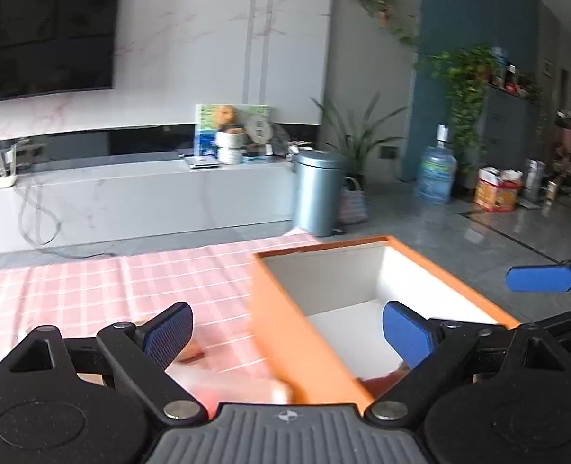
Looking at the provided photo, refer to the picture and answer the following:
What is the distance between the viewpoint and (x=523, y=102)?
253.4cm

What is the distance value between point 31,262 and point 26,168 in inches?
18.82

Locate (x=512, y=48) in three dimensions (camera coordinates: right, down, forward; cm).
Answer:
(226.1, -182.4, 263.5)

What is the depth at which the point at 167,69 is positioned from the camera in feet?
5.12

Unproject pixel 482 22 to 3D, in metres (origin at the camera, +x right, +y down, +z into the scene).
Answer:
(1.731, -1.827, 2.344)

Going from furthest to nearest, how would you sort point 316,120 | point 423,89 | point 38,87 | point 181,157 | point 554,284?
point 423,89 → point 316,120 → point 181,157 → point 38,87 → point 554,284

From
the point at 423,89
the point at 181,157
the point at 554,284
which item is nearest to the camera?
the point at 554,284

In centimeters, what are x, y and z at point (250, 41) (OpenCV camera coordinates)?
(-18.8, -101.2, 168.7)

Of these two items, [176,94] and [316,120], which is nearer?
[176,94]

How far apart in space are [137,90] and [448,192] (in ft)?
7.28

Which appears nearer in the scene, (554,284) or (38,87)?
(554,284)

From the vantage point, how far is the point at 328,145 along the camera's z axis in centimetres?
214.3

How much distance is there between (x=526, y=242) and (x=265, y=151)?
1.76 meters

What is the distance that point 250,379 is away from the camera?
325mm

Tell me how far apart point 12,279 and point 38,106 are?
130.4 centimetres

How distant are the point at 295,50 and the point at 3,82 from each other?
1.56 metres

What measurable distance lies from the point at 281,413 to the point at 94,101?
1.80m

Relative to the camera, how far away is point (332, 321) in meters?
0.49

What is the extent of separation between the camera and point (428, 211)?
2.28m

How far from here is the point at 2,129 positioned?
4.159 ft

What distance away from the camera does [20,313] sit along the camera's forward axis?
410mm

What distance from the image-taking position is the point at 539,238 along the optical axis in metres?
2.01

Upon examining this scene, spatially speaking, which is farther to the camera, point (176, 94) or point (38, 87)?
point (176, 94)
